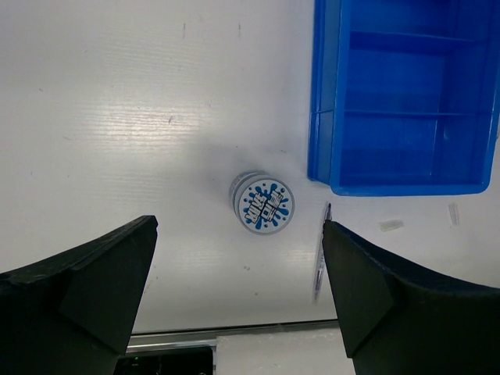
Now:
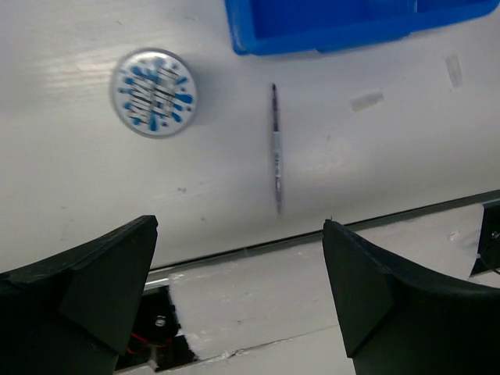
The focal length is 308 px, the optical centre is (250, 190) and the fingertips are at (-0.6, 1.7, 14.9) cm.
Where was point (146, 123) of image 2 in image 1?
[254, 223]
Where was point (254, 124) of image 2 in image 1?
[311, 230]
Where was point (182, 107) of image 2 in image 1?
[280, 217]
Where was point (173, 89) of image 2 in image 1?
[277, 204]
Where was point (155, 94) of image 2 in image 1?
[265, 205]
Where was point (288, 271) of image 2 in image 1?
[312, 350]
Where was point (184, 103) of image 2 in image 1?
[282, 214]
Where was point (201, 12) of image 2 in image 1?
[292, 149]
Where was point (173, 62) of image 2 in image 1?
[282, 188]
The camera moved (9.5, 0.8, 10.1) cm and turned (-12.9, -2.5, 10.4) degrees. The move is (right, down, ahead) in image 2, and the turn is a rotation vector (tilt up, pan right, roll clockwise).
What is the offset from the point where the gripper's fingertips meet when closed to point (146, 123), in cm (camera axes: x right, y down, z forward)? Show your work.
In image 1: (254, 223)
Lens distortion: small
Corrected for the turn = (254, 223) rotated by (12.9, 2.5, -10.4) degrees = (267, 151)
Disparity in x = 267 - 146 = 121 px
Pixels from centre = 267 - 250 = 17 px
Depth = (focal length * move right - pixels from centre * move ahead) / disparity = (308 * 9.5 - 17 * 10.1) / 121 = (2926 - 171.7) / 121 = 2754.3 / 121 = 22.8 cm
Right of the camera = (x - centre x) * depth / focal length = (146 - 250) * 22.8 / 308 = -7.7 cm
Down from the camera = (y - centre y) * depth / focal length = (123 - 190) * 22.8 / 308 = -5.0 cm
From the fingertips = (right, down, depth) - fingertips = (-7.7, -5.0, 22.8) - (-0.6, 1.7, 14.9) = (-7.1, -6.7, 7.9) cm
Between the fingers? no
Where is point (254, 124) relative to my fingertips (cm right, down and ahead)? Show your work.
In image 1: (311, 230)
Lens distortion: small
Corrected for the turn = (311, 230) rotated by (12.9, 2.5, -10.4) degrees = (325, 148)
Disparity in x = 325 - 254 = 71 px
Pixels from centre = 325 - 250 = 75 px
Depth = (focal length * move right - pixels from centre * move ahead) / disparity = (308 * 9.5 - 75 * 10.1) / 71 = (2926 - 757.5) / 71 = 2168.5 / 71 = 30.5 cm
Right of the camera = (x - centre x) * depth / focal length = (254 - 250) * 30.5 / 308 = 0.4 cm
Down from the camera = (y - centre y) * depth / focal length = (124 - 190) * 30.5 / 308 = -6.5 cm
From the fingertips = (right, down, depth) - fingertips = (0.4, -6.5, 30.5) - (-0.6, 1.7, 14.9) = (1.0, -8.2, 15.6) cm
Between the fingers? no
